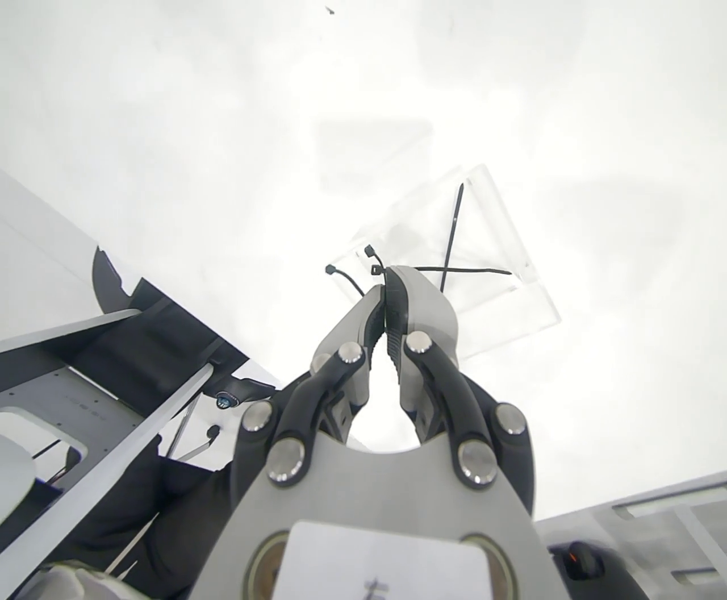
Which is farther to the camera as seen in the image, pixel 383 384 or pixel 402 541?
pixel 383 384

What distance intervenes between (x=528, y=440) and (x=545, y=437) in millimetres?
218

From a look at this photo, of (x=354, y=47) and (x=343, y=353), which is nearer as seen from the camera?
(x=343, y=353)

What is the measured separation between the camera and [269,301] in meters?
0.205

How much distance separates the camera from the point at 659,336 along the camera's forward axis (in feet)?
0.572

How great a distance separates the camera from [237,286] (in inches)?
7.99

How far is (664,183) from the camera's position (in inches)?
5.42

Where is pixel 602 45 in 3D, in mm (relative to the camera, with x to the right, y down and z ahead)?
(102, -110, 118)

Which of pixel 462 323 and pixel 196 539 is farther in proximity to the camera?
pixel 196 539

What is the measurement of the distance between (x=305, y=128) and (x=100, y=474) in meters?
0.464

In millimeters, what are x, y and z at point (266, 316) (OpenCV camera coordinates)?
(-100, 30, 211)

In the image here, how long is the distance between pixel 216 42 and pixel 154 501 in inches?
44.95

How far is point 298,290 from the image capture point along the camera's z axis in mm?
198

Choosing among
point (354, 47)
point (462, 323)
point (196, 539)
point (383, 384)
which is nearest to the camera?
point (354, 47)

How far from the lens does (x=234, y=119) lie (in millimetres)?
154

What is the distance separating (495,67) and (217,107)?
15.8cm

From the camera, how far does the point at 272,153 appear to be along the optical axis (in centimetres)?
15.9

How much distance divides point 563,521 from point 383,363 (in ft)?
6.204

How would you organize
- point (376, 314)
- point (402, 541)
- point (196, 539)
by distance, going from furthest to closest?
point (196, 539)
point (376, 314)
point (402, 541)

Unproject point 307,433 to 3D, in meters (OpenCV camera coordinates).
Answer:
(-0.019, 0.038, 0.062)

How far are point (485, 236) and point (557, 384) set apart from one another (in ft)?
0.462

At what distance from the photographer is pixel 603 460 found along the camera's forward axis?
22.9 centimetres

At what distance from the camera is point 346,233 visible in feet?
0.572
